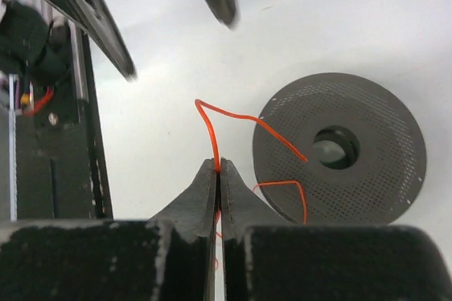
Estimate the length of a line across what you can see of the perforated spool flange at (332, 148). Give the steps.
Actual span ~ 19.8 cm
Edge pixels: (253, 148), (425, 148)
Span in the image = 425 - 253 = 172 px
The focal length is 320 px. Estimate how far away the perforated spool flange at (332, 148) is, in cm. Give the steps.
Depth = focal length * actual span / span in the image = 320 * 19.8 / 172 = 36.8 cm
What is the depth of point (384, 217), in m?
0.341
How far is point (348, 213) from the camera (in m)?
0.346
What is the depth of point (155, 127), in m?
0.484
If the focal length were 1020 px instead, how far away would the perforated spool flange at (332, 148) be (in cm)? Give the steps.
Depth = focal length * actual span / span in the image = 1020 * 19.8 / 172 = 117.4 cm
